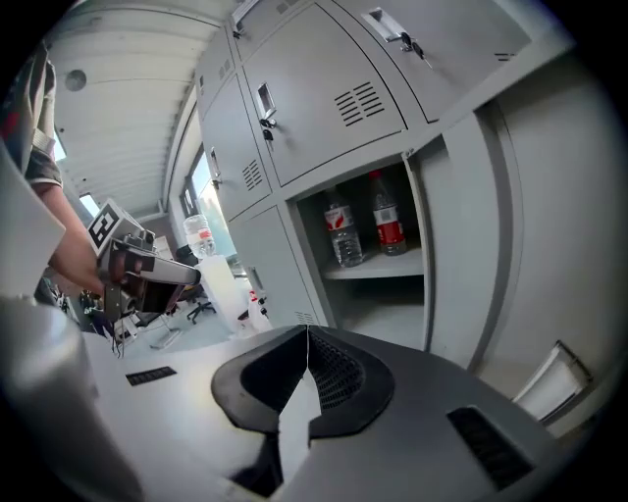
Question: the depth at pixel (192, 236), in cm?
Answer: 125 centimetres

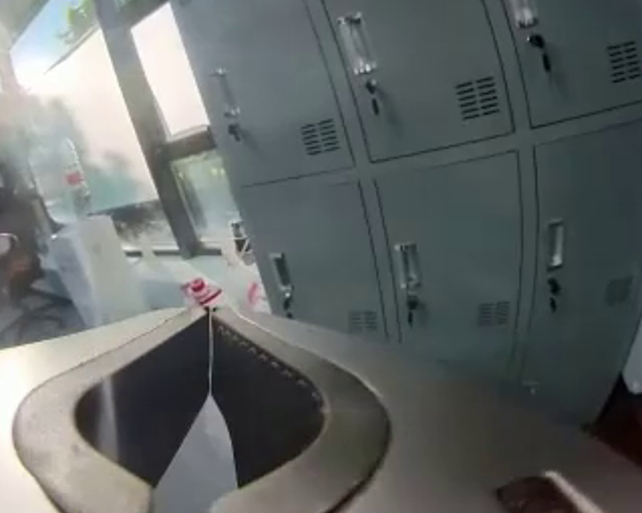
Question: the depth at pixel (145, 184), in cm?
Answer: 166 centimetres

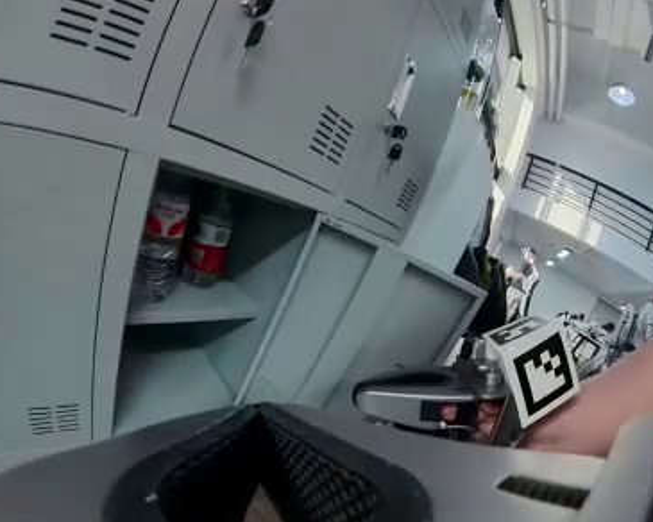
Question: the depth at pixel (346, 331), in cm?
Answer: 42 centimetres

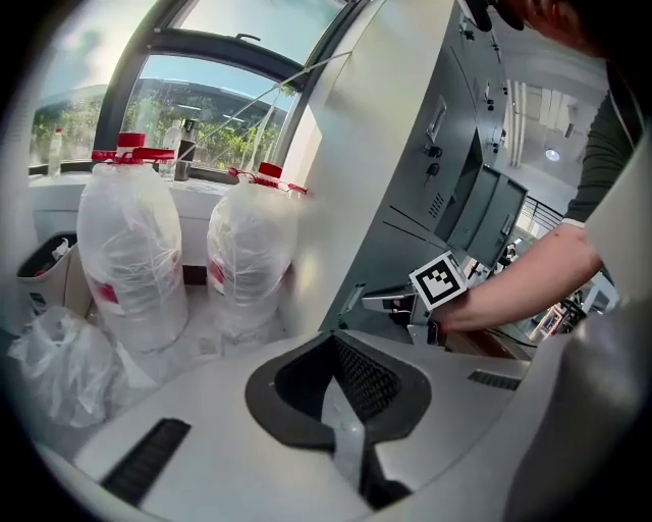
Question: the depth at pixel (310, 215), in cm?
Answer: 43 centimetres

